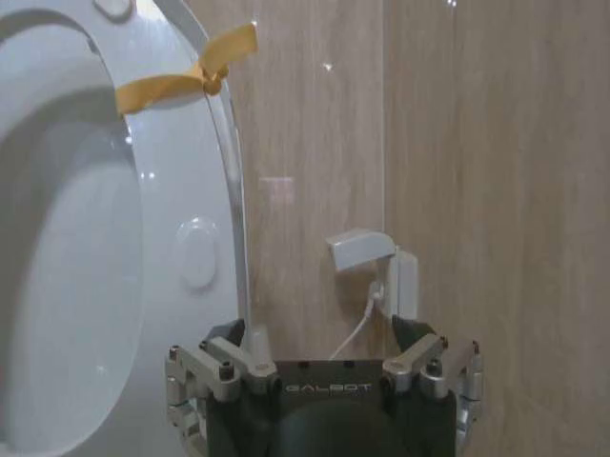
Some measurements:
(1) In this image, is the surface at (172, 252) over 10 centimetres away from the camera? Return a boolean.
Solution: true
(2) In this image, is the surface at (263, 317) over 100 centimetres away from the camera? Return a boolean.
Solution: false
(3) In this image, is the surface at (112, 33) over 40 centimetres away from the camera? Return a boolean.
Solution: false
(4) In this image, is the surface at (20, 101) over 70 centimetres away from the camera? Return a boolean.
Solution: false
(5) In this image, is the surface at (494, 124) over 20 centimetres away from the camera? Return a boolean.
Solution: true
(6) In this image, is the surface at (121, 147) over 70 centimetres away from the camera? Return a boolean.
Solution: false
